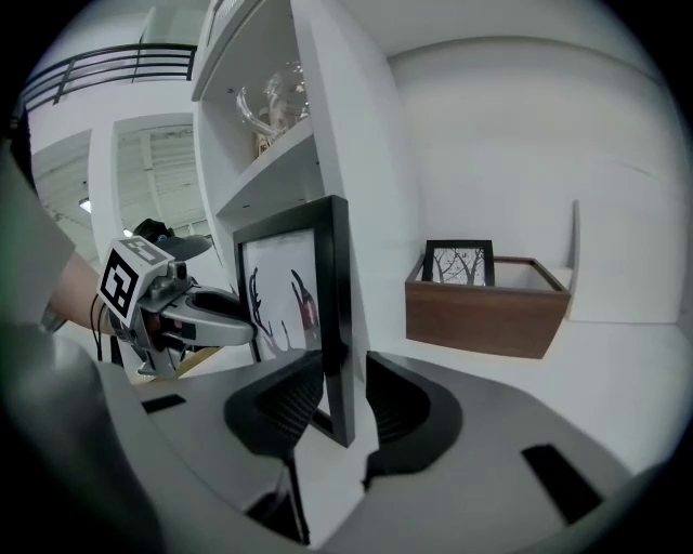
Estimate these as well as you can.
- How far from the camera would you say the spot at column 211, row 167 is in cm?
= 20.9
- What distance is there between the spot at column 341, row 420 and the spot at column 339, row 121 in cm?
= 21.7
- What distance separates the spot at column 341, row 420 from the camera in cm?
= 10.6
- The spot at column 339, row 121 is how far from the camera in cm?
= 8.3
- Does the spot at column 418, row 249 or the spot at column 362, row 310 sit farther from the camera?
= spot at column 418, row 249
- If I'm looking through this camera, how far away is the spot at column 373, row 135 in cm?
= 11.8
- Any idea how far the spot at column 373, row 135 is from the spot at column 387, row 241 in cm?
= 9.7
